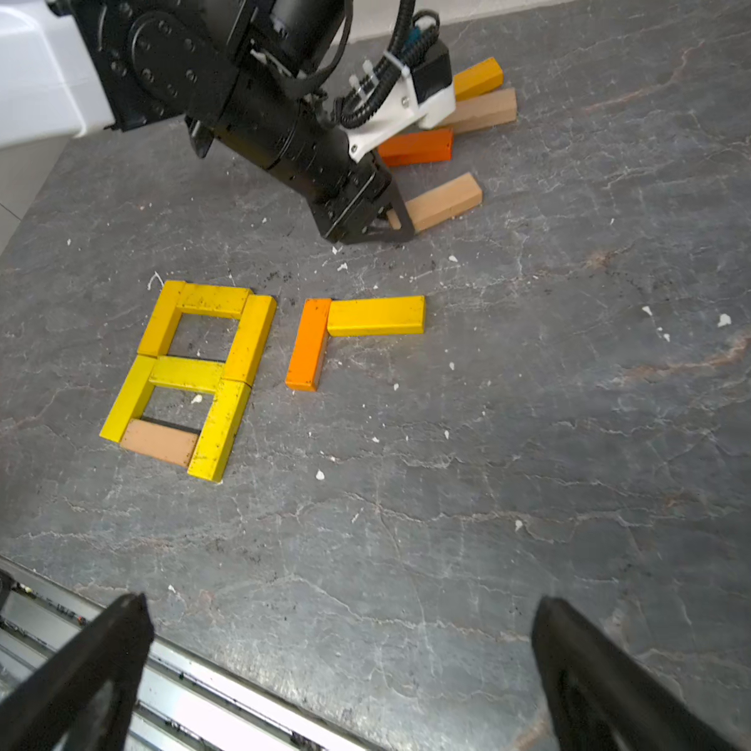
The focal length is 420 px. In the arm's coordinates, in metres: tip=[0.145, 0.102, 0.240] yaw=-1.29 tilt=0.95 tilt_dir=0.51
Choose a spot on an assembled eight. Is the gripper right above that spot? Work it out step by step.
Assembled eight: at (188, 373)
Going straight down, the gripper lands at: (447, 603)
Error right in the picture ≈ -0.240 m
Error up in the picture ≈ 0.193 m
Picture right, in the arm's axes = (cos(yaw), sin(yaw)) = (cos(-1.29), sin(-1.29)) = (0.277, -0.961)
Picture up, in the arm's axes = (-sin(yaw), cos(yaw)) = (0.961, 0.277)
Move = error right × picture right + error up × picture up = -0.240 × (0.277, -0.961) + 0.193 × (0.961, 0.277) = (0.119, 0.284) m
Goal = tip + move = (0.145, 0.102) + (0.119, 0.284) = (0.264, 0.386) m
Length of the move = √(0.119² + 0.284²) = 0.308 m
Lined up (within 0.02 m)? 0.308 ≥ 0.02, so no
